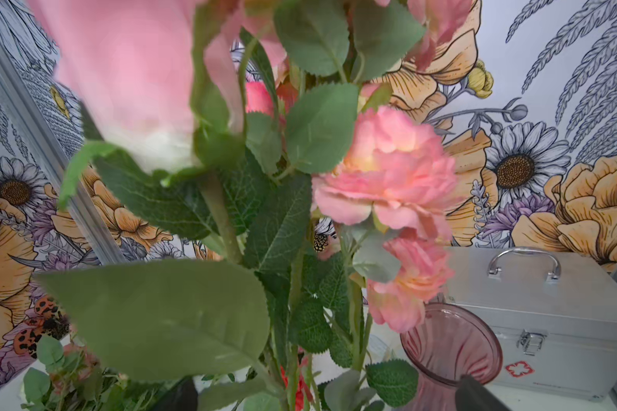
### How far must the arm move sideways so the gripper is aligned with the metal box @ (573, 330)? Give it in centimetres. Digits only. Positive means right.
34.3

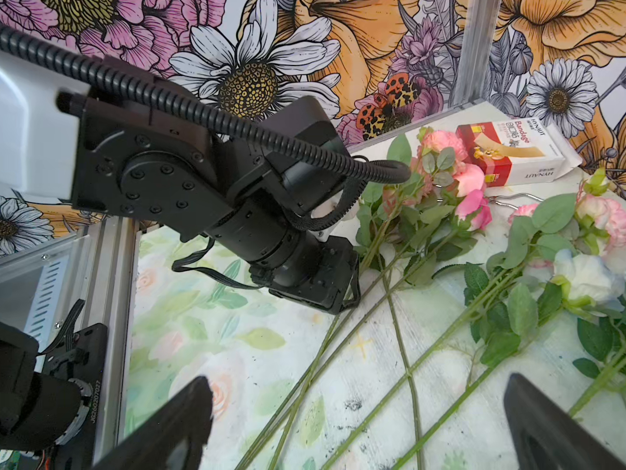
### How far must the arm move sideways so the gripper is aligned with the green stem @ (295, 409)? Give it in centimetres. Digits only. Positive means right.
-6.6

